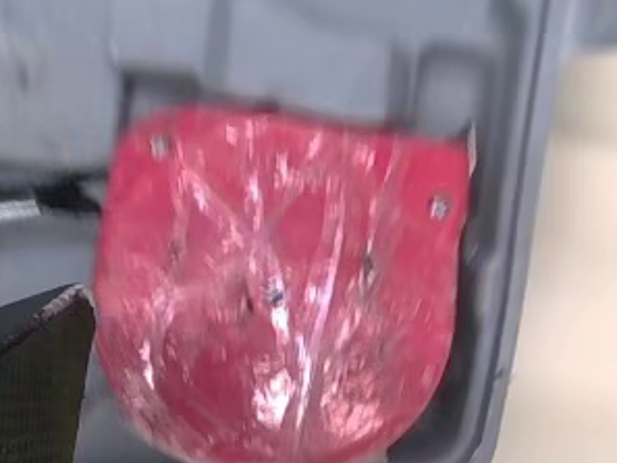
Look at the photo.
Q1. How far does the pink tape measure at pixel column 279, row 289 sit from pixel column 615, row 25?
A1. A straight line from pixel column 615, row 25 to the pink tape measure at pixel column 279, row 289 would be 6.7 cm long.

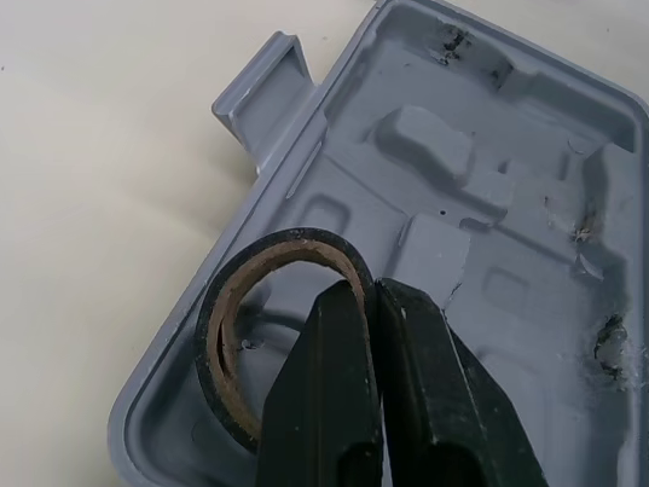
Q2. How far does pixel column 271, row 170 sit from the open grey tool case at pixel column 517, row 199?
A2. A straight line from the open grey tool case at pixel column 517, row 199 to pixel column 271, row 170 would be 8.9 cm long.

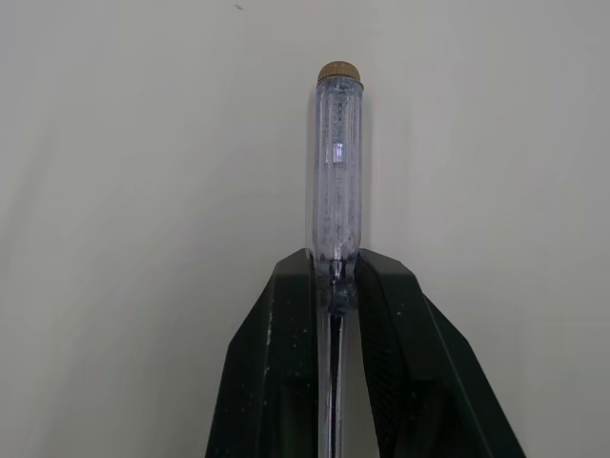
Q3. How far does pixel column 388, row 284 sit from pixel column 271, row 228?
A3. A straight line from pixel column 271, row 228 to pixel column 388, row 284 would be 4.6 cm long.

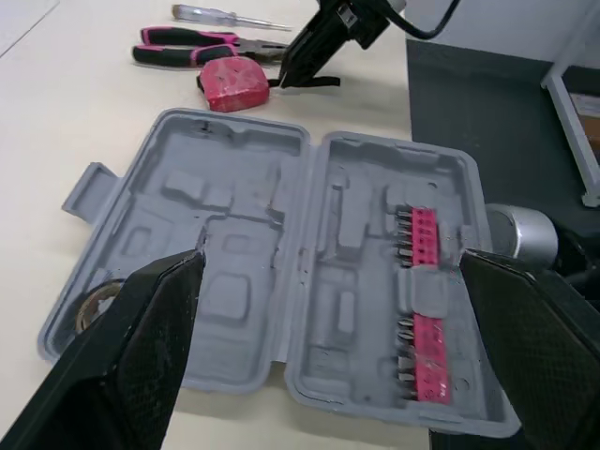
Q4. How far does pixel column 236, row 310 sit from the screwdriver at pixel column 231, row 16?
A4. A straight line from the screwdriver at pixel column 231, row 16 to pixel column 236, row 310 would be 34.7 cm long.

